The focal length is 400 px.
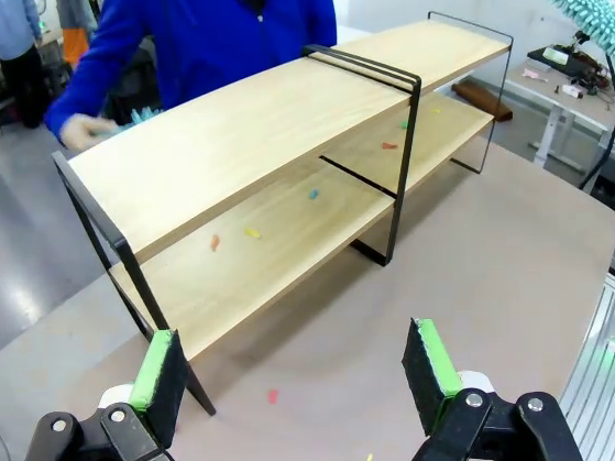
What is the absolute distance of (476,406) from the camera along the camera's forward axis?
8.9 cm

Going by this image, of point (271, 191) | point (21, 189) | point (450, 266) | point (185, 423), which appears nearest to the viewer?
point (185, 423)

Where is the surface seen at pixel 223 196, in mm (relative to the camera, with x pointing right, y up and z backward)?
(-74, 31, -349)

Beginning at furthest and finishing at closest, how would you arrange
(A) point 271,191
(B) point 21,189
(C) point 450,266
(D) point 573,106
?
1. (B) point 21,189
2. (D) point 573,106
3. (C) point 450,266
4. (A) point 271,191

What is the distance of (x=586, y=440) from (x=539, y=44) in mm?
3296

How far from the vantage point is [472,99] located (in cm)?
264.1

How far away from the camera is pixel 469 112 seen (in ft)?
2.695

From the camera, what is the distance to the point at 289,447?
0.495 m

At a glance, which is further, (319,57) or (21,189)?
(21,189)

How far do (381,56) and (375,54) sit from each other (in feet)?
0.037

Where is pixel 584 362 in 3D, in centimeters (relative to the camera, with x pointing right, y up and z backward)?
(61.4, -28.8, -69.7)

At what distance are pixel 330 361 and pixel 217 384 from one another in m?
0.177

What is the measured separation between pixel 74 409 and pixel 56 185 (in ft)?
7.286

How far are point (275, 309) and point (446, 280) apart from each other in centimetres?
31.3

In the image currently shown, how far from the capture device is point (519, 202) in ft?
2.786

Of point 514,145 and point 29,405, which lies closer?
point 29,405

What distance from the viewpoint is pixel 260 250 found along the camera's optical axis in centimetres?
54.5

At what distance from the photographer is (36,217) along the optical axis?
2011 millimetres

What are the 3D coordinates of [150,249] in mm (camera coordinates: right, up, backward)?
(-131, -15, -314)

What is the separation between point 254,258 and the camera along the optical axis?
53.6 centimetres

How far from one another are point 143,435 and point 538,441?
9.4 centimetres

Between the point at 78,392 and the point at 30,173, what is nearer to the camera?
the point at 78,392

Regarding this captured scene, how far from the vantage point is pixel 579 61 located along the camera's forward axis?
6.370ft
